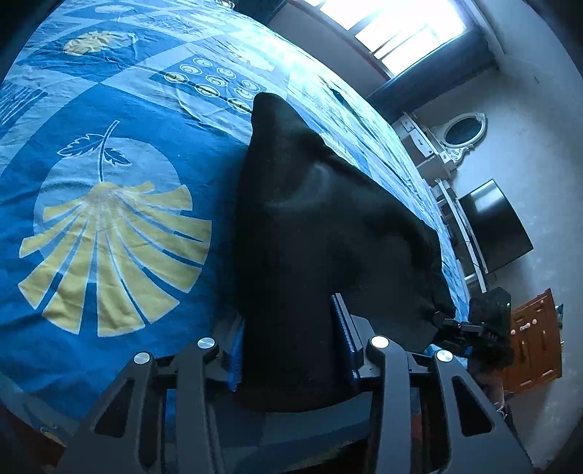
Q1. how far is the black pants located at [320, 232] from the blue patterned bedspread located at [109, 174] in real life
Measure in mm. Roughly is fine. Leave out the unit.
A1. 146

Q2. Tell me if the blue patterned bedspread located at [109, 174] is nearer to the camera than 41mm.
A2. no

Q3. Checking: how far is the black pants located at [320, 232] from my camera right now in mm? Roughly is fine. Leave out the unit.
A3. 141

